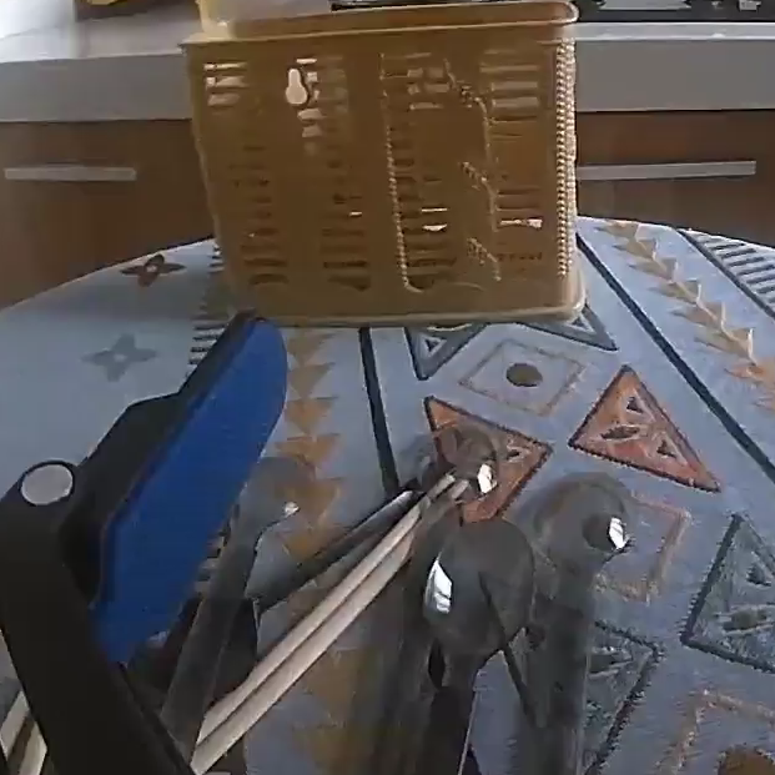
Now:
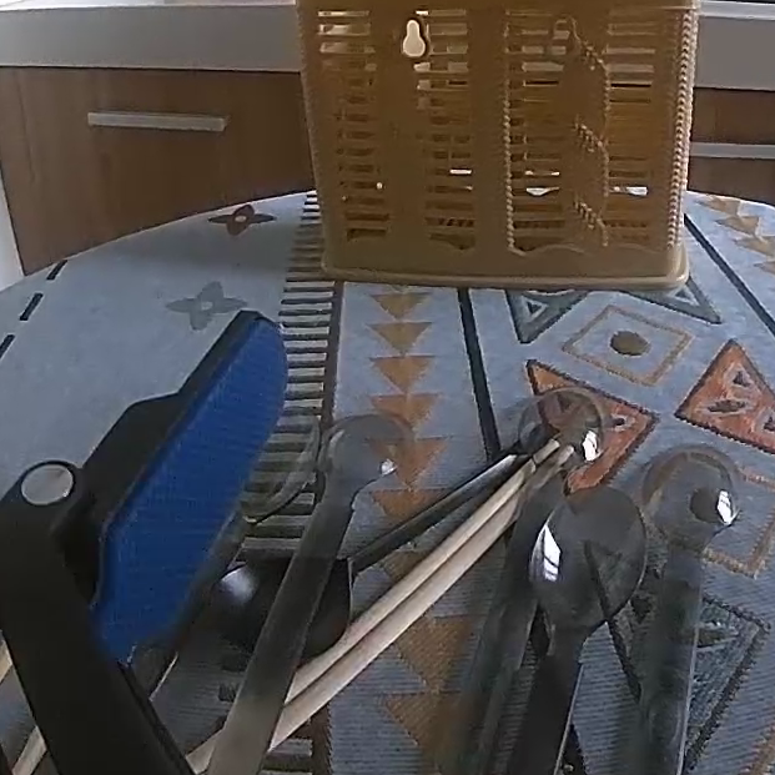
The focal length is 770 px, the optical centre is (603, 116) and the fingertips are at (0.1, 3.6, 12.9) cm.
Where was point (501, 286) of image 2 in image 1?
[400, 324]
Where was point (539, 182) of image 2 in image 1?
[434, 219]
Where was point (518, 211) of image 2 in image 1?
[411, 250]
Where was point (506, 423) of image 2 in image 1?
[404, 460]
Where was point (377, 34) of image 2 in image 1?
[262, 84]
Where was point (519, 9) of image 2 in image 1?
[398, 52]
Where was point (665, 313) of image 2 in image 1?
[561, 343]
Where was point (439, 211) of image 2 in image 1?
[335, 254]
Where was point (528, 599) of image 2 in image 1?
[425, 632]
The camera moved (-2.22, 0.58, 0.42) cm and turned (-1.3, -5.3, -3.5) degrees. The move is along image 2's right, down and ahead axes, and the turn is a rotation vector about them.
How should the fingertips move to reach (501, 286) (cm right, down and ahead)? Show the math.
In image 1: (400, 324)
Lens distortion: too large to triangulate
Depth ≈ 36.4 cm
Right of the camera ≈ -5.0 cm
Down from the camera ≈ 8.2 cm
Offset = (right, down, depth) − fingertips = (-5.0, 8.2, 36.4) − (0.1, 3.6, 12.9) = (-5.1, 4.6, 23.5) cm
If I closed now, would that point be between the fingertips? no
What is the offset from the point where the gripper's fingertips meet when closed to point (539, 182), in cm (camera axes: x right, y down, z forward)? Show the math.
In image 1: (434, 219)
Lens distortion: too large to triangulate
Depth ≈ 35.0 cm
Right of the camera = (x − centre x) × depth ÷ focal length = (539 − 603) × 35.0 ÷ 770 = -2.9 cm
Down from the camera = (y − centre y) × depth ÷ focal length = (182 − 116) × 35.0 ÷ 770 = 3.0 cm
Offset = (right, down, depth) − fingertips = (-2.9, 3.0, 35.0) − (0.1, 3.6, 12.9) = (-3.0, -0.6, 22.1) cm
If I closed now, would that point be between the fingertips? no
